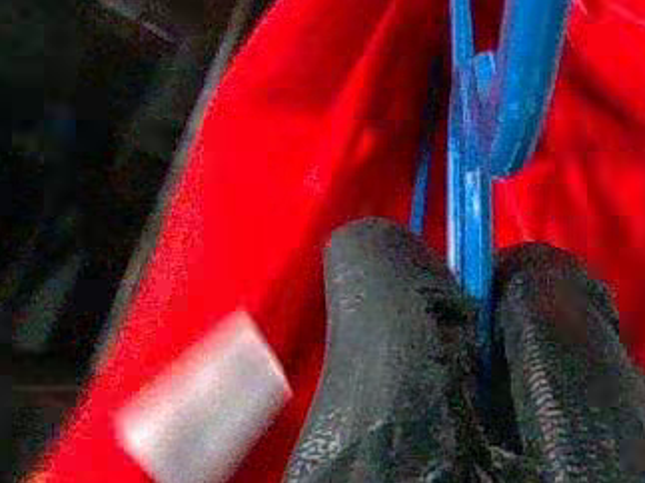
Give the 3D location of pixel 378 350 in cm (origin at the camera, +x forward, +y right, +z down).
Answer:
(6.9, 0.5, 0.9)

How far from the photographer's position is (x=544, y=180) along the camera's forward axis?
195mm

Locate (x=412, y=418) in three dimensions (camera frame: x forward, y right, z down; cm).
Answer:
(6.2, 0.7, 1.3)

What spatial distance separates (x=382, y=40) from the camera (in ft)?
0.536

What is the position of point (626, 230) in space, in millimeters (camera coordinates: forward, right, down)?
(199, 77, -3)

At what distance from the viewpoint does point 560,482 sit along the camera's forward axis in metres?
0.061

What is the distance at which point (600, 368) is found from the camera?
6.8cm

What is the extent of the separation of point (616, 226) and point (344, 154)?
80 mm

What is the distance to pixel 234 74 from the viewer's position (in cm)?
16.7

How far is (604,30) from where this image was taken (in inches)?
7.52

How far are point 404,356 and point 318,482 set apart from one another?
0.012m

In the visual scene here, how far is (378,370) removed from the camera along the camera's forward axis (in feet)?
0.219

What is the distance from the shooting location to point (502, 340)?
78 mm

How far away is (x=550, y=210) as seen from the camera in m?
0.194
